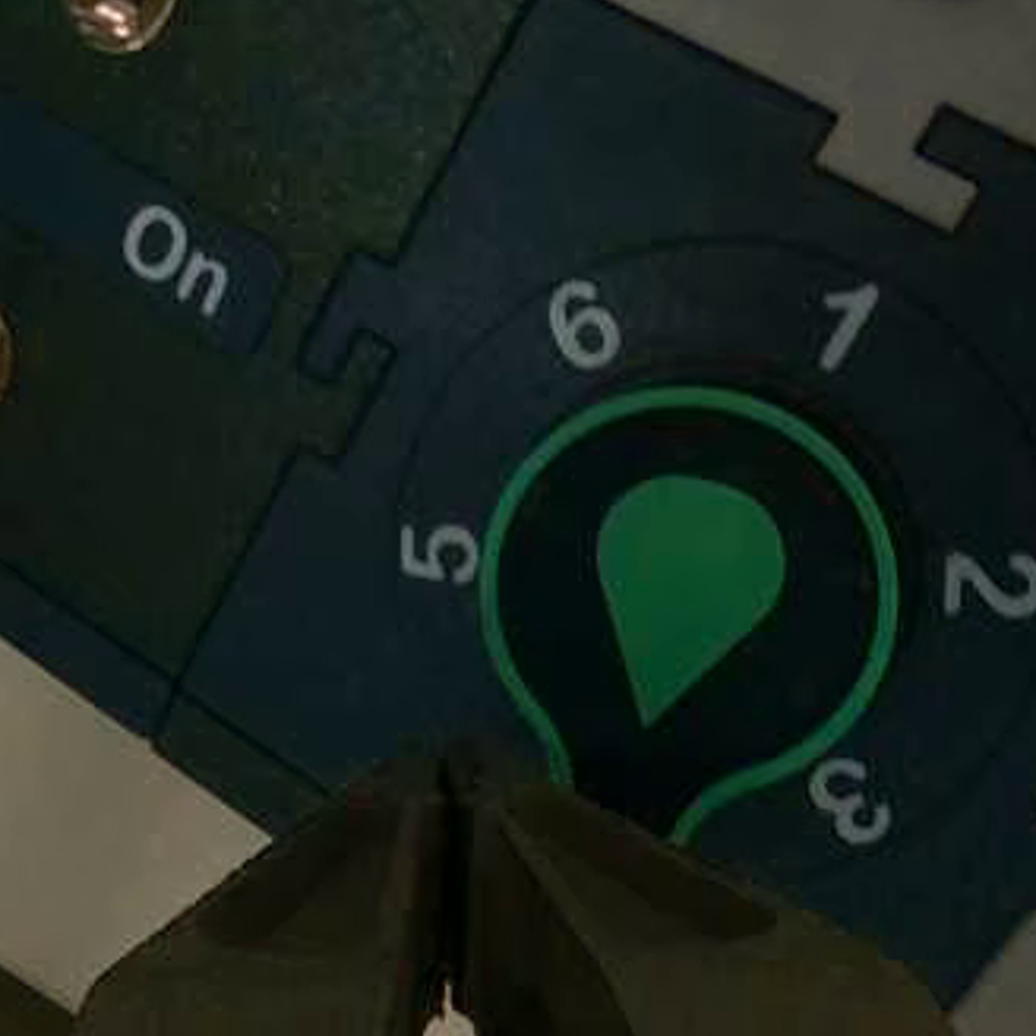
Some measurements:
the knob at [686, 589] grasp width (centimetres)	4.1
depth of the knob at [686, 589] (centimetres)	13.3
